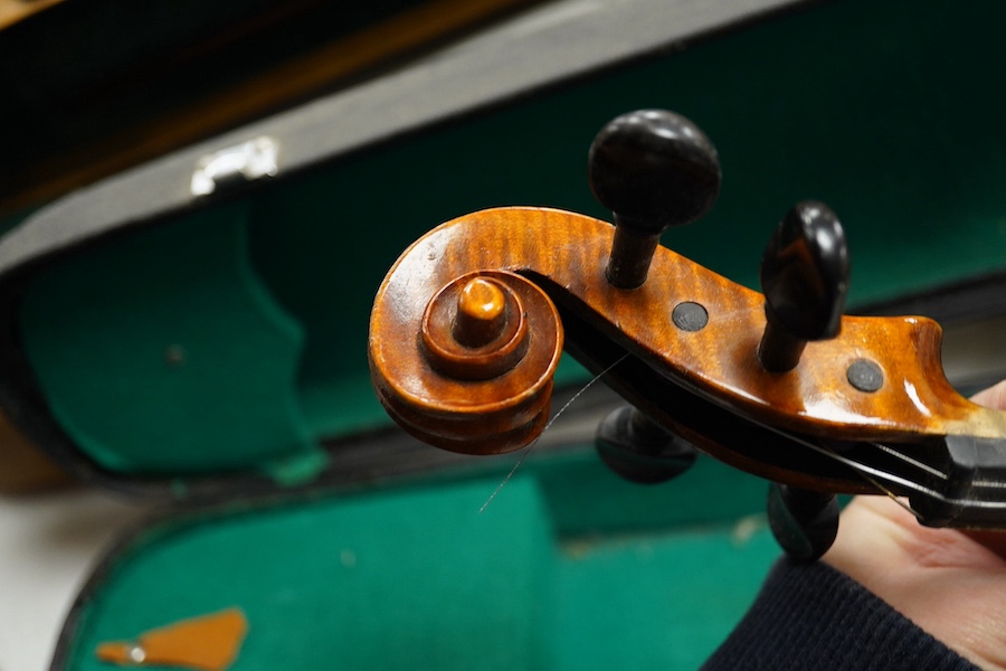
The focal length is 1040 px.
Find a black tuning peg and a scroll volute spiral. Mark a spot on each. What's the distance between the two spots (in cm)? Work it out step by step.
Black tuning peg: pixel (651, 183), depth ≈ 18.3 cm
Scroll volute spiral: pixel (466, 358), depth ≈ 19.7 cm
Difference across the image ≈ 4.5 cm
Depth difference = 19.7 − 18.3 = 1.4 cm
Straight-line distance = √(difference across the image² + depth difference²) = √(4.5² + 1.4²) = 4.7 cm
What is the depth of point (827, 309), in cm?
18.0
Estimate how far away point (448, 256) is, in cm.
22.2
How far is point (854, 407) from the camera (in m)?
0.215
